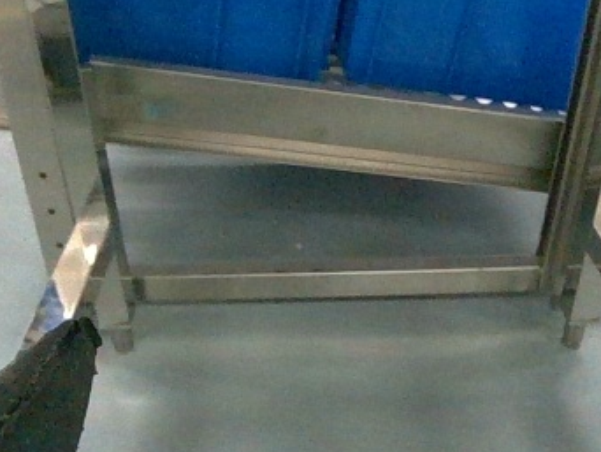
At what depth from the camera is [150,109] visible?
2.846 ft

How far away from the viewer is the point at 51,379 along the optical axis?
9.0 cm

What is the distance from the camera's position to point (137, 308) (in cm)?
100.1

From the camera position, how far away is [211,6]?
83.0 centimetres

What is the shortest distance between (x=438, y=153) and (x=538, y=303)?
0.27 m

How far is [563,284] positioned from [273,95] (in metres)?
0.47

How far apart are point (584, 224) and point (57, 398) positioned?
0.87 m

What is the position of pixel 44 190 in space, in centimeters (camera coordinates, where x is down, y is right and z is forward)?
(-3.9, -28.3, 78.4)

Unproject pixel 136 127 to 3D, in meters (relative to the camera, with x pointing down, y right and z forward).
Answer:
(-0.123, -0.205, 0.877)

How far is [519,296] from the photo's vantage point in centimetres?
101.8

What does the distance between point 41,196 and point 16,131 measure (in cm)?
10.7

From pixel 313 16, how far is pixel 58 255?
0.41 m

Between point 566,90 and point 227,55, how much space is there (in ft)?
1.47

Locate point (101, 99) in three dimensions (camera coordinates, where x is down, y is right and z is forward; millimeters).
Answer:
(-154, -243, 854)

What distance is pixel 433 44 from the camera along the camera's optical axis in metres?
0.87

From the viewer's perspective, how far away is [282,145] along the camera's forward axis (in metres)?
0.90

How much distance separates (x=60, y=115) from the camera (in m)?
0.73

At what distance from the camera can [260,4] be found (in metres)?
0.83
